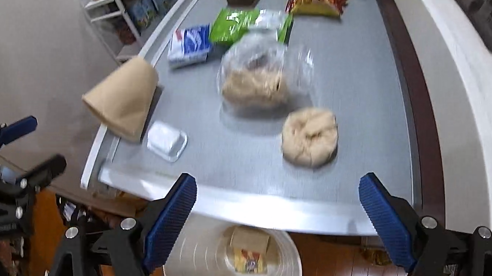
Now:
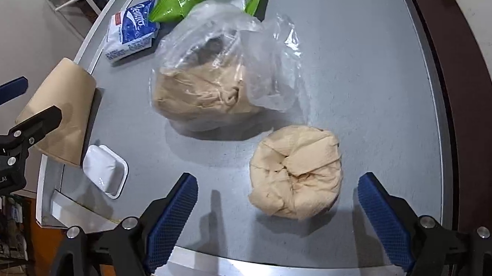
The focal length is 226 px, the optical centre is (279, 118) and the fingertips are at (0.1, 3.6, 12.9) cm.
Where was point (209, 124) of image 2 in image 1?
[255, 107]
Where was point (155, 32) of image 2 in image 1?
[210, 49]
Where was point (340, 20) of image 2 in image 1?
[339, 48]
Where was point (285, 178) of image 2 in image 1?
[304, 135]
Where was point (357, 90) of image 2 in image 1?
[348, 92]
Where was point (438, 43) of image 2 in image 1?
[406, 66]
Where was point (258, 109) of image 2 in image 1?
[287, 98]
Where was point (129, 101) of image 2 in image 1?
[189, 95]
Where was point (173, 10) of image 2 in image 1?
[226, 35]
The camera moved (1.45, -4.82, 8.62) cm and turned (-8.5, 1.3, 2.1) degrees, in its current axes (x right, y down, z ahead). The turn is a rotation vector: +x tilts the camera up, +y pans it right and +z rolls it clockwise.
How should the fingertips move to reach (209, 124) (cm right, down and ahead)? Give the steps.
Match in image 1: (255, 107)
Lens distortion: small
Without the rotation = (255, 107) rotated by (8.5, -1.3, -2.1) degrees = (248, 74)
Shift in y = 74 - 124 = -50 px
Pixels from centre = 74 - 118 = -44 px
Depth = (focal length × move down - pixels from centre × move ahead) / shift = (226 × (-4.82) - (-44) × 8.62) / (-50) = (-1089.32 - (-379.28)) / (-50) = -710.04 / (-50) = 14.2 cm
Right of the camera = (x - centre x) × depth / focal length = (209 - 279) × 14.2 / 226 = -4.4 cm
Down from the camera = (y - centre y) × depth / focal length = (124 - 118) × 14.2 / 226 = 0.4 cm
Offset = (right, down, depth) - fingertips = (-4.4, 0.4, 14.2) - (0.1, 3.6, 12.9) = (-4.5, -3.2, 1.3) cm
Between the fingers? no
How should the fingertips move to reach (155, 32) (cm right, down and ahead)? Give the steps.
Match in image 1: (210, 49)
Lens distortion: too large to triangulate
Depth ≈ 17.6 cm
Right of the camera ≈ -11.5 cm
Down from the camera ≈ -8.1 cm
Offset = (right, down, depth) - fingertips = (-11.5, -8.1, 17.6) - (0.1, 3.6, 12.9) = (-11.6, -11.7, 4.7) cm
Between the fingers? no
